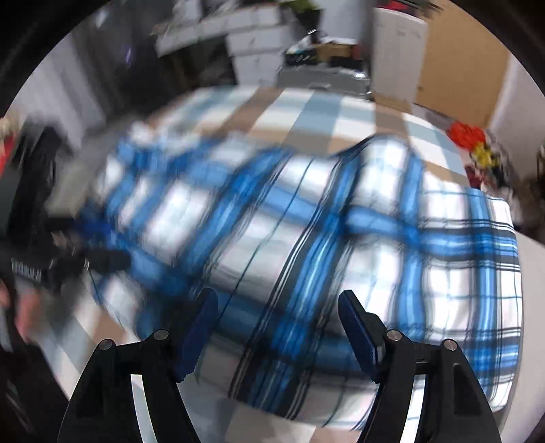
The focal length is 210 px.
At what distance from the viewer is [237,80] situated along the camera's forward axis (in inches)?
45.63

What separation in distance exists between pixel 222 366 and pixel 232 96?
1.433 ft

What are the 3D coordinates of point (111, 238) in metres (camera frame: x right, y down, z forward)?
(-0.182, 0.004, 0.180)

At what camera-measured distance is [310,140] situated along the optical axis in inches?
9.85

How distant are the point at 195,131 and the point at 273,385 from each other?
1.114 feet

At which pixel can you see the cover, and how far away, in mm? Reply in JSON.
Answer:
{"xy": [300, 112], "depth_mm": 293}

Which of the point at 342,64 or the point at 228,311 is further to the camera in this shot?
the point at 342,64

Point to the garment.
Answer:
[340,238]

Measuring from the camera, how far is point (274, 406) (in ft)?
0.35

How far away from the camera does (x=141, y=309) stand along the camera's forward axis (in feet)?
0.48

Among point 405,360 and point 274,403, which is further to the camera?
point 274,403

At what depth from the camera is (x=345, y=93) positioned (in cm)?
82.9

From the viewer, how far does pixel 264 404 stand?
0.359 feet

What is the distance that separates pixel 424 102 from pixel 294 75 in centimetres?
120.0

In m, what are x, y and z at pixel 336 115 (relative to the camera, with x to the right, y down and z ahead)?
(0.094, -0.188, 0.286)

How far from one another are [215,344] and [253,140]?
0.777ft

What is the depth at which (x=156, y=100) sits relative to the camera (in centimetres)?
135.2

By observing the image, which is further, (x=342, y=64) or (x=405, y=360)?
(x=342, y=64)

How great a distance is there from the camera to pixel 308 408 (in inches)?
4.15
